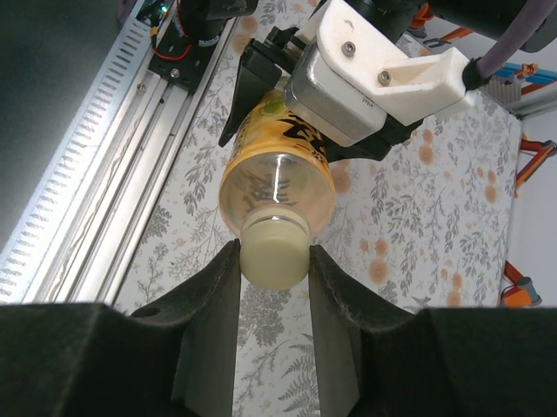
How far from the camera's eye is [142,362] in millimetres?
31

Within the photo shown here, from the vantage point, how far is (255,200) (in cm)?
16.7

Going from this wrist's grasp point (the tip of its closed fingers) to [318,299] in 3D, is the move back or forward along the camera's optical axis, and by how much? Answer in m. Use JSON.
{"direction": "back", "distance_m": 0.064}

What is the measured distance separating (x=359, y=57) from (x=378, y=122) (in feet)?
0.091

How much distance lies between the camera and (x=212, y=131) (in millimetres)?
501

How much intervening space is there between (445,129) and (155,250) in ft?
2.025

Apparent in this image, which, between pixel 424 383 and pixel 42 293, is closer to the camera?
pixel 424 383

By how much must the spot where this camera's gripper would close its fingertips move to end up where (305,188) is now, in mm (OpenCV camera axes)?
(14, -29, 21)

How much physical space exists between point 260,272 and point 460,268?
0.693m

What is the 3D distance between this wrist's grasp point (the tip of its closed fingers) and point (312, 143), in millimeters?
64

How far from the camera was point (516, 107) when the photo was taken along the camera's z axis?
87.6 centimetres

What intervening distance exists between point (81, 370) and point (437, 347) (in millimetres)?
34

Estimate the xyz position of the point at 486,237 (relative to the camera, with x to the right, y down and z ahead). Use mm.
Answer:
(445, 66, 730)

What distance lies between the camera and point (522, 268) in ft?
2.434

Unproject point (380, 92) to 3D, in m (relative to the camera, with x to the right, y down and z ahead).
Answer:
(0.042, -0.048, 0.141)

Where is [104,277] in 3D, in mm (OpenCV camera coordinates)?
(-216, 87, 419)

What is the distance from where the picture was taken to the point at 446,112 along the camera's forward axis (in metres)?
0.137

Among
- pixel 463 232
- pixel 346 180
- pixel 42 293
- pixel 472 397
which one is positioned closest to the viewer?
pixel 472 397

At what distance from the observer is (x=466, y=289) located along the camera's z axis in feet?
2.244

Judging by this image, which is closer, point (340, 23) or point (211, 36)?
point (340, 23)

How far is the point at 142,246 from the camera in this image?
17.40 inches

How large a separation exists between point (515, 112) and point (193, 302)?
3.474ft

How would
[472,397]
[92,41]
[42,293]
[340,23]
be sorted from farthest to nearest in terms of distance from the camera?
[92,41], [42,293], [340,23], [472,397]

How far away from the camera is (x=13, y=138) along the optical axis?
0.398 metres

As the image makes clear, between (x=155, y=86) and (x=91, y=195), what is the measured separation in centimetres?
17.2

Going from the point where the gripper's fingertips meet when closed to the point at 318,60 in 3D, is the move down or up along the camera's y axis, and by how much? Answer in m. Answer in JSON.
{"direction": "up", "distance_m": 0.078}

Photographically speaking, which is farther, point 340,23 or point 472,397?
point 340,23
